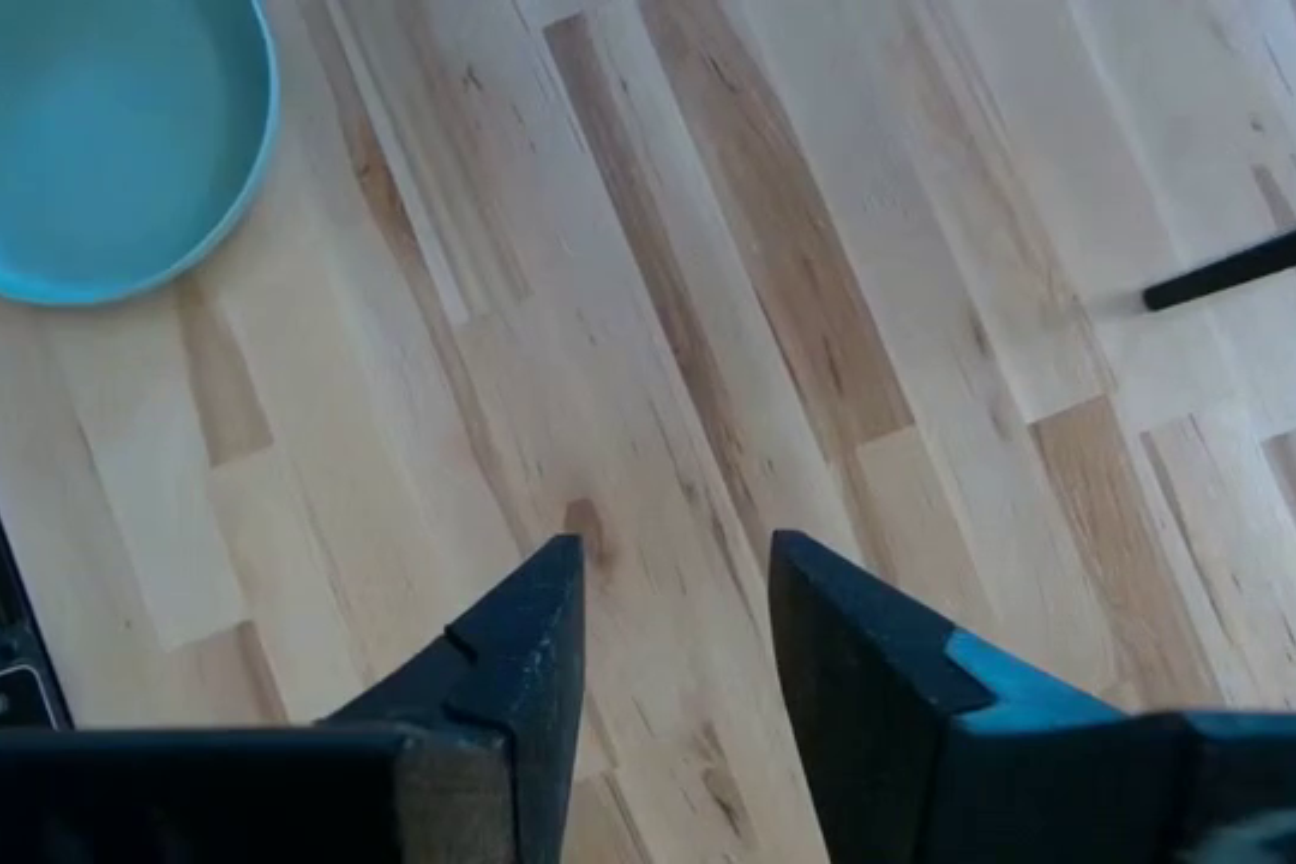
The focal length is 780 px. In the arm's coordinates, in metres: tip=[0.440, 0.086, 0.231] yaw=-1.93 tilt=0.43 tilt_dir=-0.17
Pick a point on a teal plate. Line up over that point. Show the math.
Teal plate: at (73, 116)
Going straight down, the gripper lands at: (678, 512)
Gap right in the image: about -0.280 m
Gap up in the image: about 0.183 m
Image right, in the arm's axes = (cos(yaw), sin(yaw)) = (cos(-1.93), sin(-1.93)) = (-0.352, -0.936)
Image up, in the arm's axes = (-sin(yaw), cos(yaw)) = (0.936, -0.352)
Move = gap right * image right + gap up * image up = -0.280 * (-0.352, -0.936) + 0.183 * (0.936, -0.352) = (0.270, 0.198) m
Target = tip + move = (0.440, 0.086) + (0.270, 0.198) = (0.710, 0.284) m
Length of the move = sqrt(0.270^2 + 0.198^2) = 0.335 m
Lined up before moving (within 0.02 m)? 0.335 >= 0.02, so no
